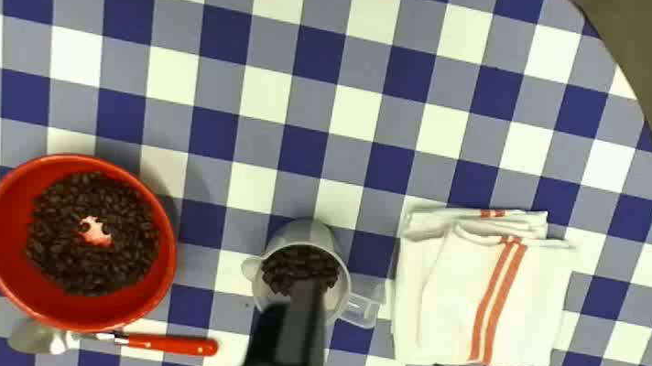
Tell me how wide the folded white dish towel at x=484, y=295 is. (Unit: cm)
About 17.1 cm, judging by the image.
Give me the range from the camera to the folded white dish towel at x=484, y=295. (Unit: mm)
Roughly 653 mm.
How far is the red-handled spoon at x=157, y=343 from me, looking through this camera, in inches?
The depth is 25.9 in.
